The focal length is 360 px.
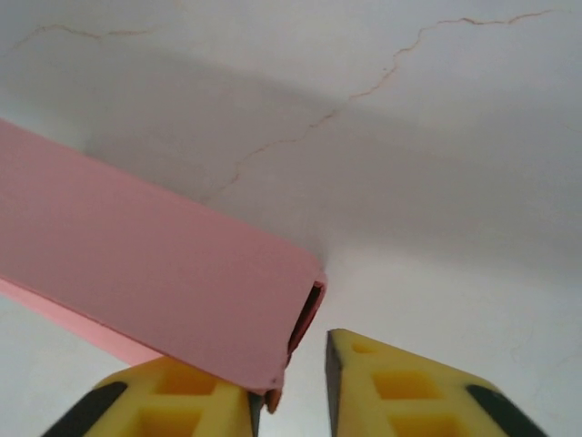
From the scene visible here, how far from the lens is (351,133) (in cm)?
20.0

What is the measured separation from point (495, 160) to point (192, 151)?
0.551ft

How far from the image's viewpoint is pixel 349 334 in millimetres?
86

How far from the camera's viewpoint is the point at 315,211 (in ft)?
0.644

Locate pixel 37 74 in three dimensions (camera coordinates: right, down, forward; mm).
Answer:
(-155, -89, 218)

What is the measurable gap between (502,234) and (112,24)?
258 millimetres

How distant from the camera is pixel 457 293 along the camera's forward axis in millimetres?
186

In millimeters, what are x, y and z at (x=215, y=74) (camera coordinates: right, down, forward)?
(-44, -85, 210)

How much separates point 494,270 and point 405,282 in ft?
0.153

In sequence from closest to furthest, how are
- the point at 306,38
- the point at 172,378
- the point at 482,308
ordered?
1. the point at 172,378
2. the point at 482,308
3. the point at 306,38

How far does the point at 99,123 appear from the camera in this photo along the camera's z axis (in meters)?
0.211

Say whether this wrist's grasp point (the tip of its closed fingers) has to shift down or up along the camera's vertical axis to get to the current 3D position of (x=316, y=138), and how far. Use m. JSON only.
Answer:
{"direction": "up", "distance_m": 0.078}

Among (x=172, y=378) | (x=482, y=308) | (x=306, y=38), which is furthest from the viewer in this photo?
(x=306, y=38)

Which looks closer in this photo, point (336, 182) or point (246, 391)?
point (246, 391)

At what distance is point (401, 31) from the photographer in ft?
0.670

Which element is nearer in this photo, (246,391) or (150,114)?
(246,391)

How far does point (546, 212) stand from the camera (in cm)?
18.7

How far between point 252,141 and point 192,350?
5.82 inches

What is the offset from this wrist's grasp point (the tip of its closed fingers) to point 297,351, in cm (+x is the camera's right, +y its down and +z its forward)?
(0.3, 3.7, 9.4)

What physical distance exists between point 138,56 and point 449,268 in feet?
0.710

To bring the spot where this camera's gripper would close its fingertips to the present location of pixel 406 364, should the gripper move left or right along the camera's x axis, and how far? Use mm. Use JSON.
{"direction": "right", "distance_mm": 22}

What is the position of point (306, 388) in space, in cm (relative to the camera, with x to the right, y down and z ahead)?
(0.9, 8.9, 18.6)

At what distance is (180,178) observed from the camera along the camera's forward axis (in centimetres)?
20.4

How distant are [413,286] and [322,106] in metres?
0.111

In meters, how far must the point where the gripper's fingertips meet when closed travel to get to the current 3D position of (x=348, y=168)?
0.124

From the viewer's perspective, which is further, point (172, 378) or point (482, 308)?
point (482, 308)

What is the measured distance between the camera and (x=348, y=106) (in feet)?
0.661
